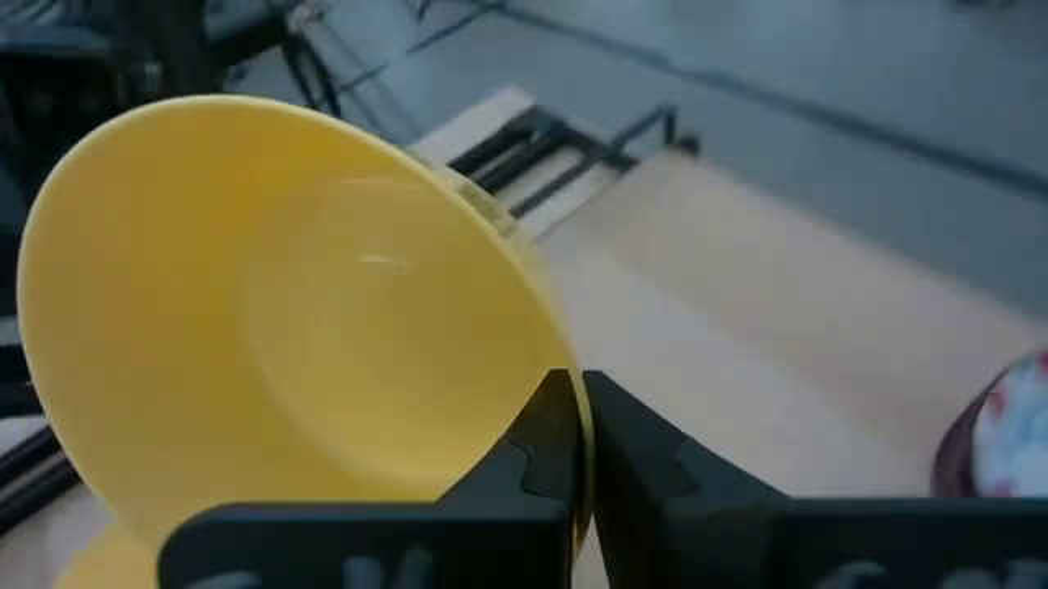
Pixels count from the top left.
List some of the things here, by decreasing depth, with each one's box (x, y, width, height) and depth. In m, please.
- black metal rack: [0, 106, 698, 431]; 0.487 m
- red and white object: [971, 352, 77, 145]; 0.166 m

